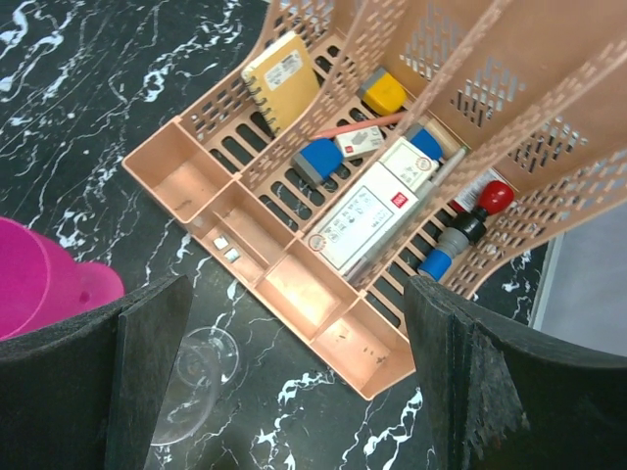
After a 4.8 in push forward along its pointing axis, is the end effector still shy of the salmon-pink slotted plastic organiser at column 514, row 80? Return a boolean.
True

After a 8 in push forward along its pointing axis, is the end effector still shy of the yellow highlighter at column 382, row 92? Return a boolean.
True

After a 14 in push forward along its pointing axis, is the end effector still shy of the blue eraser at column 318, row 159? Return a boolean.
False

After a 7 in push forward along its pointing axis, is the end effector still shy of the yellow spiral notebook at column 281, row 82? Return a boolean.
True

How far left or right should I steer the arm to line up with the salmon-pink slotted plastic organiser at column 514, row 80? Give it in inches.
8.3 in right.

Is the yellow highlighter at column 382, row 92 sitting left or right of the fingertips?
Right.

